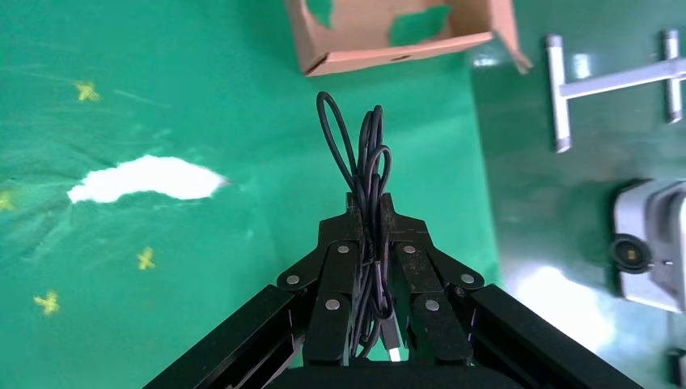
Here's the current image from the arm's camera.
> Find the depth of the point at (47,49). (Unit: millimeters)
Roughly 230mm
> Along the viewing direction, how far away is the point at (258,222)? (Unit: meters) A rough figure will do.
Roughly 0.29m
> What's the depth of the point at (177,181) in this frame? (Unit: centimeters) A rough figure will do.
Roughly 27cm
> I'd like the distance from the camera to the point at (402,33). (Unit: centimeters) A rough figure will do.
Roughly 34cm
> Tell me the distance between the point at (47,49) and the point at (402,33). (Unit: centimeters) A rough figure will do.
Roughly 28cm
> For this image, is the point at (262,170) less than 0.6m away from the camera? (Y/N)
Y
